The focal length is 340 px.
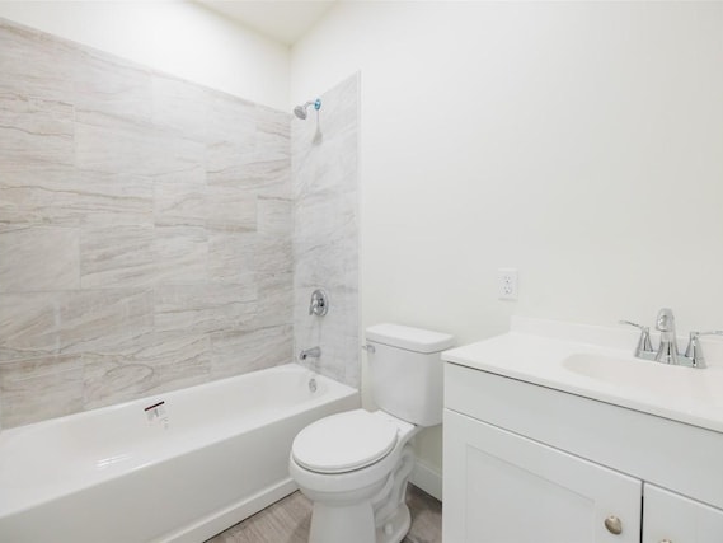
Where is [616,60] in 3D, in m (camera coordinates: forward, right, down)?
(1.03, 0.79, -0.65)

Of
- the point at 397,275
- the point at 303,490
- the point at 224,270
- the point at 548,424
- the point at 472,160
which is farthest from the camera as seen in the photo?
the point at 224,270

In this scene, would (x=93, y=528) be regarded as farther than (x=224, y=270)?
No

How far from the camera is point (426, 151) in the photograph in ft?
5.16

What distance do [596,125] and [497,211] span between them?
1.34 ft

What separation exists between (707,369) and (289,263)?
6.89 feet

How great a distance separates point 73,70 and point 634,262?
2.47 meters

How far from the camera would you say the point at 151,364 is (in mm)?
1870

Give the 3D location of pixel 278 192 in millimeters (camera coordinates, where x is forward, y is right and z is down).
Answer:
(2330, -564, -540)

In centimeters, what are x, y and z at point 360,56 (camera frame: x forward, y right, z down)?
(186, -1, -118)

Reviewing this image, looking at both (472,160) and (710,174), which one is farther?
(472,160)

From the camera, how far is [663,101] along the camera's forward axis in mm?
955

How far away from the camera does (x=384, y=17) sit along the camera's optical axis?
173 centimetres

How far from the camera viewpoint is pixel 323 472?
1.12m

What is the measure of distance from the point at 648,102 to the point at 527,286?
65 centimetres

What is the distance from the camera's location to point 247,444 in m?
1.53

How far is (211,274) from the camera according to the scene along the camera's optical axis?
2.05 metres

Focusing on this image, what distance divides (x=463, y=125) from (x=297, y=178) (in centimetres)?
125

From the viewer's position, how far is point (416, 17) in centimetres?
158

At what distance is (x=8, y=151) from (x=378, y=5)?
6.08 feet

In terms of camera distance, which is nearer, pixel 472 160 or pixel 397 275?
pixel 472 160

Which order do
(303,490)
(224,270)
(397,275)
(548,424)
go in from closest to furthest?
1. (548,424)
2. (303,490)
3. (397,275)
4. (224,270)

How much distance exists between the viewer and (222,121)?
208 centimetres
